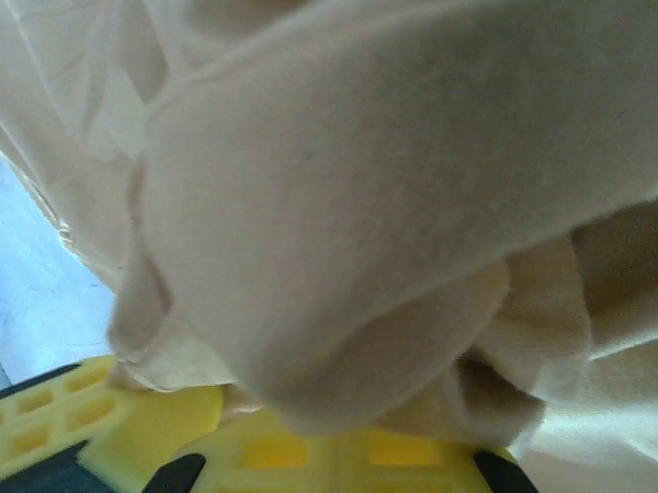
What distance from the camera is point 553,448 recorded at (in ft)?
0.436

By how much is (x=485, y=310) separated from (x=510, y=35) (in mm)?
44

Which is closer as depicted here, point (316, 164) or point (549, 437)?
point (316, 164)

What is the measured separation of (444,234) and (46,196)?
0.278 meters

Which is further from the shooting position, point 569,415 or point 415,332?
point 569,415

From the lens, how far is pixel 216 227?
7.8 centimetres

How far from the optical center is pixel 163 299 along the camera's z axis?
0.086 meters

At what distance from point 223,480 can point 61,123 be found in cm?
22.4

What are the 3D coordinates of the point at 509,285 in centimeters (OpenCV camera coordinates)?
(3.3, 0.7, 7.7)

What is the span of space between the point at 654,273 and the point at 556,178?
4.5 centimetres

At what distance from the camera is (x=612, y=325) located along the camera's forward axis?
10.0cm

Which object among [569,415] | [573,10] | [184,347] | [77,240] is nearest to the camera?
[573,10]

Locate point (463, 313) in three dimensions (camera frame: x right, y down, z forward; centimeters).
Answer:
(2.2, 1.1, 7.1)

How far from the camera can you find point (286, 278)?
7.1 cm

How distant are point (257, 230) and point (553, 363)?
2.33 inches

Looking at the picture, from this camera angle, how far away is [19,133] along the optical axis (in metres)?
0.251

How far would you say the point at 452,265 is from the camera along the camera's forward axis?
68 mm

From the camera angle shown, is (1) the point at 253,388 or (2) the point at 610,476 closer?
(1) the point at 253,388

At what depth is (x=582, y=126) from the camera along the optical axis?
7.0cm

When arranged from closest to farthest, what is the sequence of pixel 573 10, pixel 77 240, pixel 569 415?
pixel 573 10, pixel 569 415, pixel 77 240

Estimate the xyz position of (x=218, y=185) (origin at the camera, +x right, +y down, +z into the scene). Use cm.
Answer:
(-2.0, -1.1, 7.8)

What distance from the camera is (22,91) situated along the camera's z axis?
229mm
